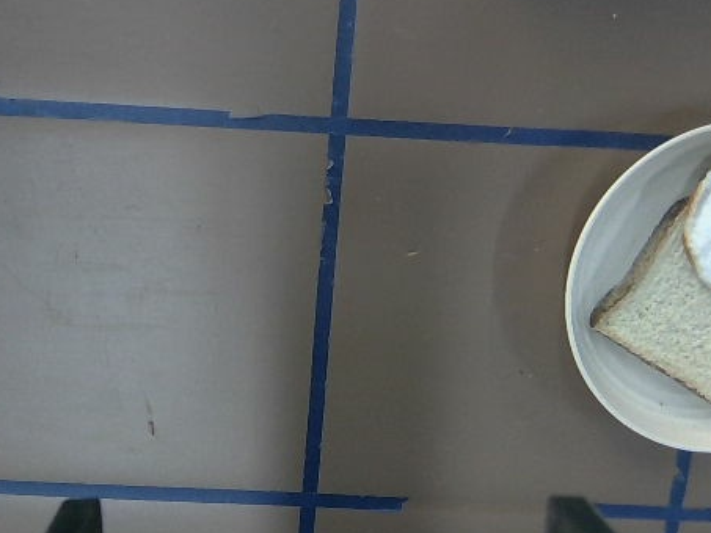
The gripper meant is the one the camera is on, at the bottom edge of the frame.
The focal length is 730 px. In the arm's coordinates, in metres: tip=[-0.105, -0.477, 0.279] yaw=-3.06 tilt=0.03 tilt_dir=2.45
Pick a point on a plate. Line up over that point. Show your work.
Plate: pixel (642, 397)
Going straight down, the gripper lands at: (273, 285)
Gap right in the image ≈ 0.229 m
Gap up in the image ≈ -0.076 m
Image right, in the arm's axes = (cos(yaw), sin(yaw)) = (cos(-3.06), sin(-3.06)) = (-0.997, -0.082)
Image up, in the arm's axes = (-sin(yaw), cos(yaw)) = (0.082, -0.997)
Move = gap right · image right + gap up · image up = 0.229 · (-0.997, -0.082) + (-0.076) · (0.082, -0.997) = (-0.235, 0.057) m
Goal = tip + move = (-0.105, -0.477) + (-0.235, 0.057) = (-0.340, -0.420) m
Distance to move = √((-0.235)² + 0.057²) = 0.242 m
Already lined up (within 0.02 m)? 0.242 ≥ 0.02, so no
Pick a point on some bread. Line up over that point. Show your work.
Bread: pixel (694, 331)
Going straight down, the gripper lands at: (273, 285)
Gap right in the image ≈ 0.251 m
Gap up in the image ≈ -0.032 m
Image right, in the arm's axes = (cos(yaw), sin(yaw)) = (cos(-3.06), sin(-3.06)) = (-0.997, -0.082)
Image up, in the arm's axes = (-sin(yaw), cos(yaw)) = (0.082, -0.997)
Move = gap right · image right + gap up · image up = 0.251 · (-0.997, -0.082) + (-0.032) · (0.082, -0.997) = (-0.253, 0.011) m
Goal = tip + move = (-0.105, -0.477) + (-0.253, 0.011) = (-0.358, -0.466) m
Distance to move = √((-0.253)² + 0.011²) = 0.253 m
Already lined up (within 0.02 m)? 0.253 ≥ 0.02, so no
